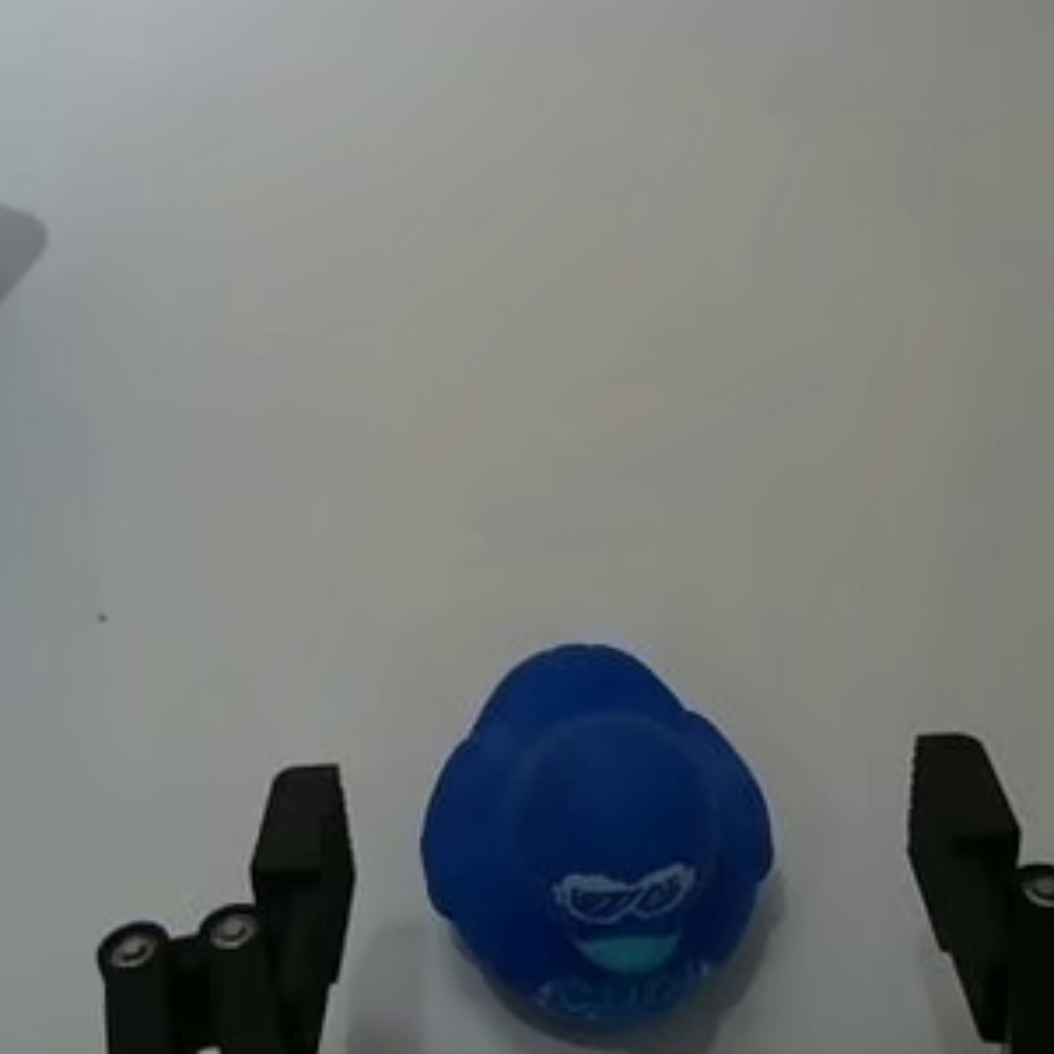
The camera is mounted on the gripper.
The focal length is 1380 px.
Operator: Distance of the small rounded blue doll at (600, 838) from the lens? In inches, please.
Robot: 6.2 inches
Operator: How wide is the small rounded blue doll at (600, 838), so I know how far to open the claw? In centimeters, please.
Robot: 4.4 centimeters
